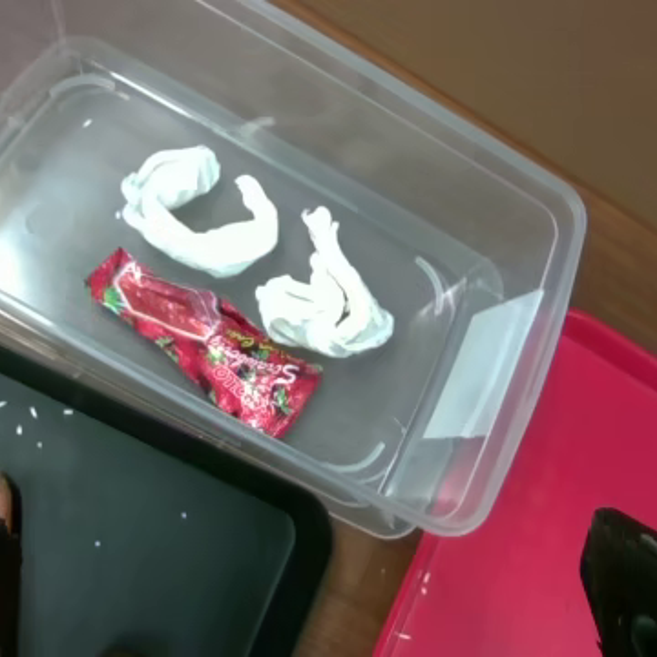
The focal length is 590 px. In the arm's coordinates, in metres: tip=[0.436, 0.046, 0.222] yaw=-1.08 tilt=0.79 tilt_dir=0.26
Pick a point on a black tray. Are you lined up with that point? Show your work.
Black tray: at (199, 573)
Where the gripper would land if lowered vertically: (197, 525)
Offset right in the picture ≈ 0.002 m
Offset up in the picture ≈ -0.024 m
Picture right, in the arm's axes = (cos(yaw), sin(yaw)) = (cos(-1.08), sin(-1.08)) = (0.471, -0.882)
Picture up, in the arm's axes = (-sin(yaw), cos(yaw)) = (0.882, 0.471)
Move = offset right × picture right + offset up × picture up = 0.002 × (0.471, -0.882) + (-0.024) × (0.882, 0.471) = (-0.020, -0.013) m
Target = tip + move = (0.436, 0.046) + (-0.020, -0.013) = (0.416, 0.033) m
Length of the move = √((-0.020)² + (-0.013)²) = 0.024 m
Lined up (within 0.02 m)? 0.024 ≥ 0.02, so no
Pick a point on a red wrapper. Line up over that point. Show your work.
Red wrapper: at (256, 382)
Where the gripper would land if lowered vertically: (197, 525)
Offset right in the picture ≈ 0.026 m
Offset up in the picture ≈ 0.074 m
Picture right, in the arm's axes = (cos(yaw), sin(yaw)) = (cos(-1.08), sin(-1.08)) = (0.471, -0.882)
Picture up, in the arm's axes = (-sin(yaw), cos(yaw)) = (0.882, 0.471)
Move = offset right × picture right + offset up × picture up = 0.026 × (0.471, -0.882) + 0.074 × (0.882, 0.471) = (0.078, 0.012) m
Target = tip + move = (0.436, 0.046) + (0.078, 0.012) = (0.514, 0.058) m
Length of the move = √(0.078² + 0.012²) = 0.079 m
Lined up before the move (within 0.02 m)? 0.079 ≥ 0.02, so no
